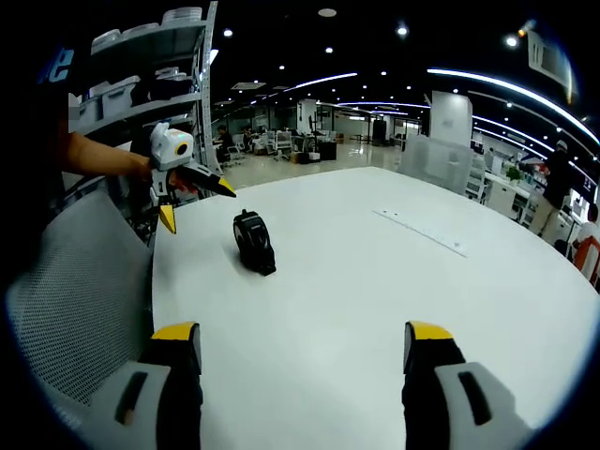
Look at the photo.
Input: How far is the tape measure seen at (254,240) from where the picture was taken?
Output: 0.31m.
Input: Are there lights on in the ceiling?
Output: Yes, several are lit.
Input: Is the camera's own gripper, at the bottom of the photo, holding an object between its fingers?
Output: No, there is nothing held between its fingers.
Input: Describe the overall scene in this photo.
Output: A white table stands in a large open indoor workspace, with a small black object and a thin white strip lying on it. At the left, a person's arm holds a gripper with yellow-tipped fingers near a shelving unit, while two more yellow-tipped fingers show at the bottom edge. Desks, chairs and people are visible in the background under a dark ceiling with bright lights.
